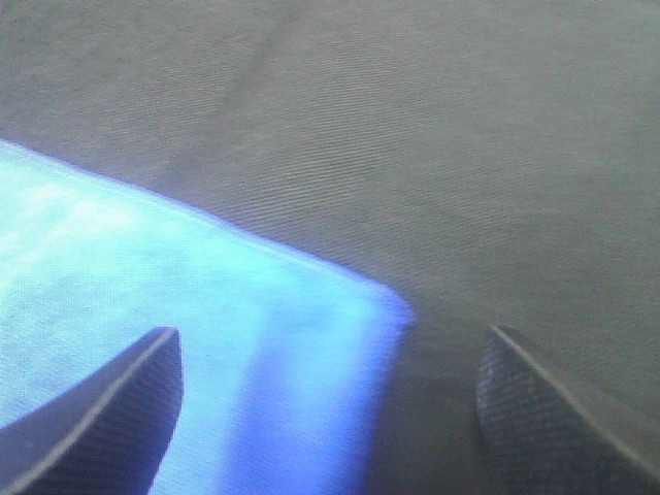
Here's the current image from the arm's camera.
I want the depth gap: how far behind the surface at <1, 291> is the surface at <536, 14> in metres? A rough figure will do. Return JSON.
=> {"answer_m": 0.05}
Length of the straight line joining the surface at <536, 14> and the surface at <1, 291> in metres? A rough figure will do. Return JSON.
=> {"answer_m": 0.23}
